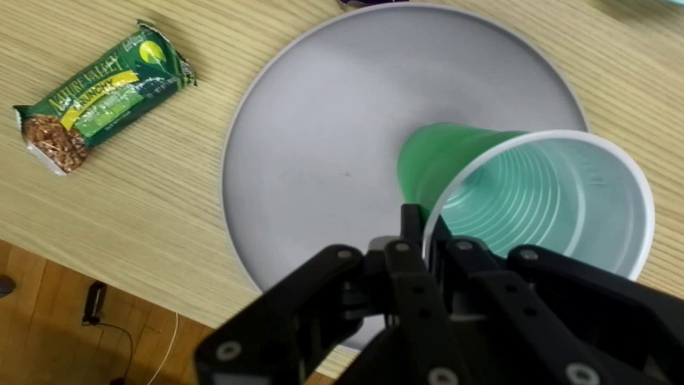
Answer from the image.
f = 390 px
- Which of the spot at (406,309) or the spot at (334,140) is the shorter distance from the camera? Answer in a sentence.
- The spot at (406,309) is closest.
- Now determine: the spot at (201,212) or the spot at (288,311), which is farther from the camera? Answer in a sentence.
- I'd go with the spot at (201,212).
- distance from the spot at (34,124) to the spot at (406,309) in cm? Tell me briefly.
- Somewhere around 29.8 cm.
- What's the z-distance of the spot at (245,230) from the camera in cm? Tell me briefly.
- 30.6 cm, roughly.
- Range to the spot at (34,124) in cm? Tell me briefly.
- Depth: 27.0 cm.
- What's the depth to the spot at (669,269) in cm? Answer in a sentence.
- Its depth is about 29.6 cm.
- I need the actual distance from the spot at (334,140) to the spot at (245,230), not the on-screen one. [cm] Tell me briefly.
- Around 10.1 cm, point to point.
